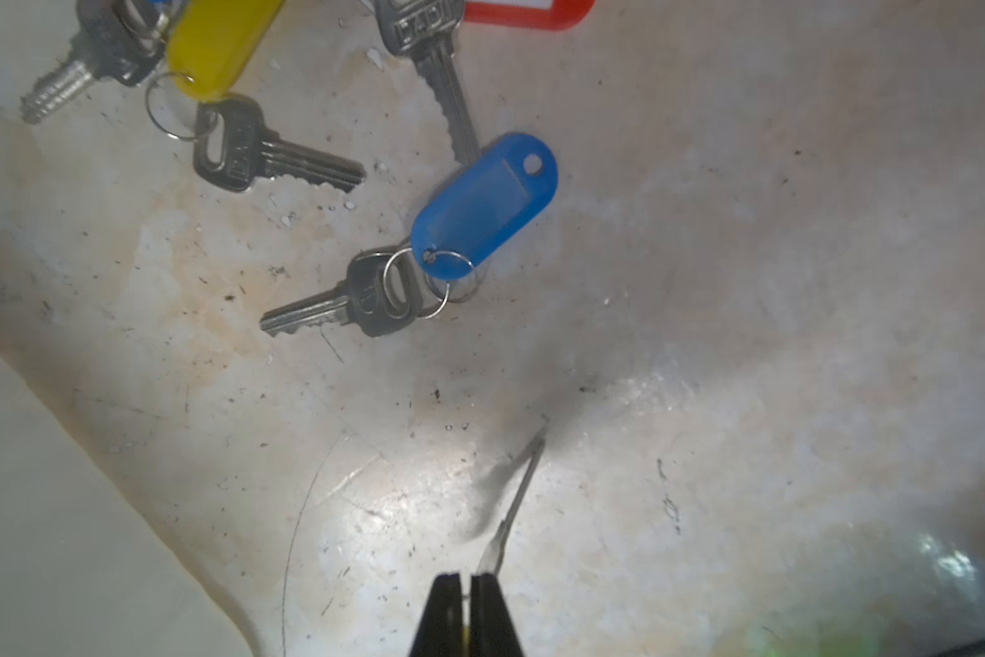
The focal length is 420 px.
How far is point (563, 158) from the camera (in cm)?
12.4
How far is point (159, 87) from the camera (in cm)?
12.7
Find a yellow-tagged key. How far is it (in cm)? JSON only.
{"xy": [230, 14], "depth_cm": 12.0}
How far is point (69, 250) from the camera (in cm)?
14.0
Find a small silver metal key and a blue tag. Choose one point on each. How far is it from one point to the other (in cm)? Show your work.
Small silver metal key: at (419, 25), depth ≈ 11.9 cm
Blue tag: at (503, 190), depth ≈ 12.2 cm
Gap in the image plane ≈ 4.9 cm
Depth gap = 12.2 − 11.9 = 0.3 cm
Distance = √(gap in the image plane² + depth gap²) = √(4.9² + 0.3²) = 4.9 cm
